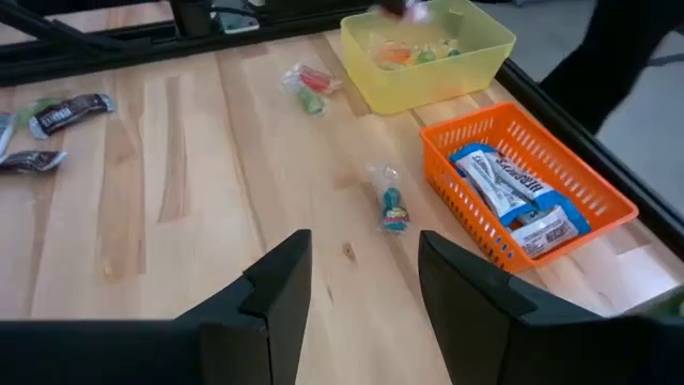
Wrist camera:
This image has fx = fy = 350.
1. Looking at this wrist-camera photo, should the end effector go up or down to be pointed right at the yellow basket seen at (398, 90)?
Up
2. How far ahead of the fingertips is the orange basket seen at (499, 126), measured along the gripper's pointing direction in centimetres?
26.7 centimetres
3. Given the gripper's current pointing direction, how far ahead of the fingertips is the yellow basket seen at (398, 90) in centimetres?
31.1 centimetres
